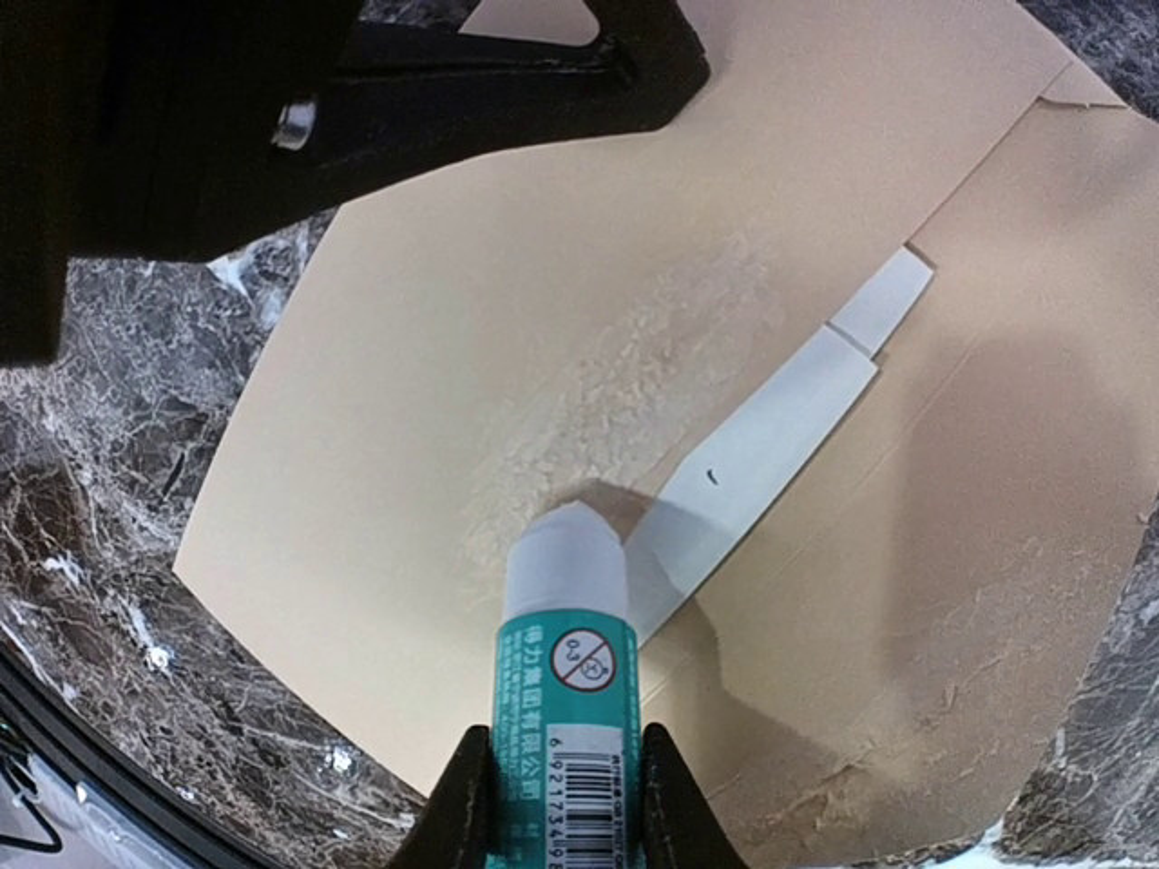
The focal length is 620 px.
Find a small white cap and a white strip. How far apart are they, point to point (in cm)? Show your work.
Small white cap: at (565, 565), depth ≈ 9.5 cm
White strip: at (737, 471), depth ≈ 10.3 cm
Gap across the image ≈ 3.3 cm
Depth gap = 10.3 - 9.5 = 0.8 cm
Total distance = √(gap across the image² + depth gap²) = √(3.3² + 0.8²) = 3.4 cm
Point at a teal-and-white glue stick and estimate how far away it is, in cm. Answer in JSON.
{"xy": [565, 734], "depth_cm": 7.6}
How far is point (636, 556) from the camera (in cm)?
11.2
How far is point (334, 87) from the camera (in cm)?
6.6
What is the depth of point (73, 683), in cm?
18.7
